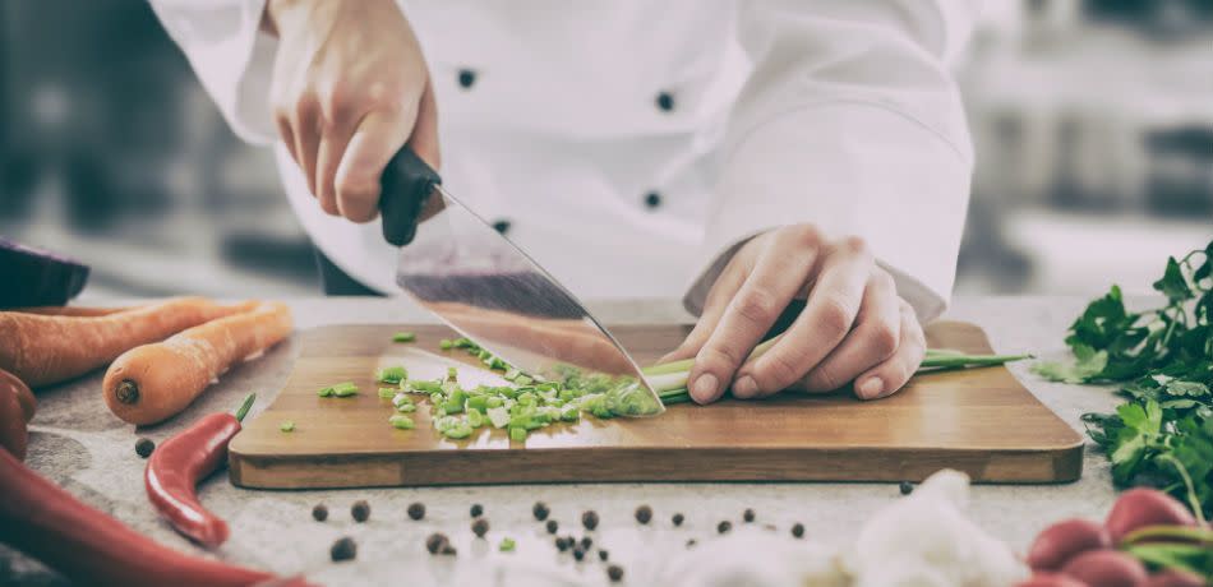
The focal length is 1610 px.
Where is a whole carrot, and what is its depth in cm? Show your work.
Pixel: (189, 363)
Opposite edges: (107, 405), (290, 310)
Span in pixels = √((290 - 107)² + (405 - 310)²) = 206 px
Actual span ≈ 12.3 cm
Depth = focal length × actual span / span in pixels = 1610 × 12.3 / 206 = 96.1 cm
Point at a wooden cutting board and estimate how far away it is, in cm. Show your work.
Pixel: (664, 443)
Opposite edges: (249, 424), (1079, 437)
Span in pixels = √((1079 - 249)² + (437 - 424)²) = 830 px
Actual span ≈ 44.7 cm
Depth = focal length × actual span / span in pixels = 1610 × 44.7 / 830 = 86.7 cm
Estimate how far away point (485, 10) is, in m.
1.150
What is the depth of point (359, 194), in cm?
96.0
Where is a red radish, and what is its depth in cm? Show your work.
Pixel: (1145, 512)
Opposite edges: (1103, 522), (1185, 507)
Span in pixels = √((1185 - 1103)² + (522 - 507)²) = 83 px
Actual span ≈ 3.7 cm
Depth = focal length × actual span / span in pixels = 1610 × 3.7 / 83 = 71.8 cm
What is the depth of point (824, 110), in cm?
107.5
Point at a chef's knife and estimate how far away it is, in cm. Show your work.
Pixel: (497, 289)
Opposite edges: (382, 192), (655, 414)
Span in pixels = √((655 - 382)² + (414 - 192)²) = 352 px
Actual span ≈ 21.3 cm
Depth = focal length × actual span / span in pixels = 1610 × 21.3 / 352 = 97.4 cm
